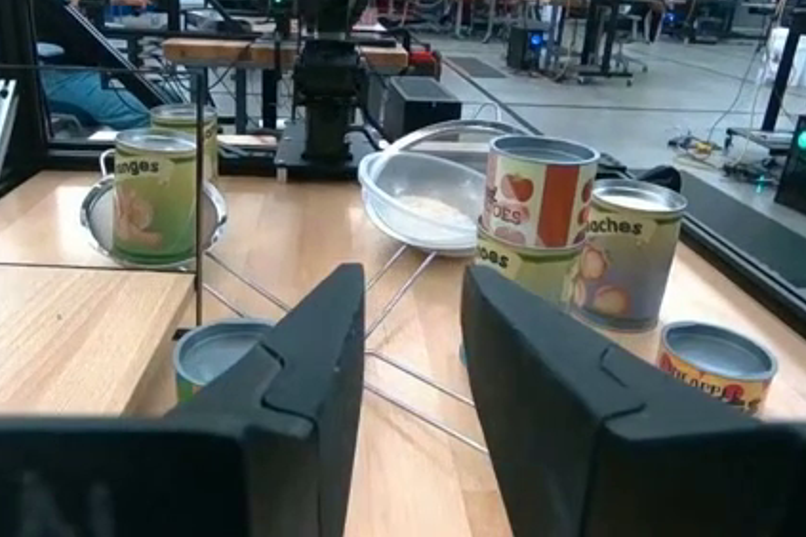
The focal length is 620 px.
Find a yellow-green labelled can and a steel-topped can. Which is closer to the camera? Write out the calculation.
Yellow-green labelled can: pixel (155, 155), depth ≈ 45.4 cm
Steel-topped can: pixel (540, 166), depth ≈ 34.7 cm
Comparison: 34.7 < 45.4
Answer: steel-topped can
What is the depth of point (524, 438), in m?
0.078
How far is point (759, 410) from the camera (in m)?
0.375
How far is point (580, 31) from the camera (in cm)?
538.6
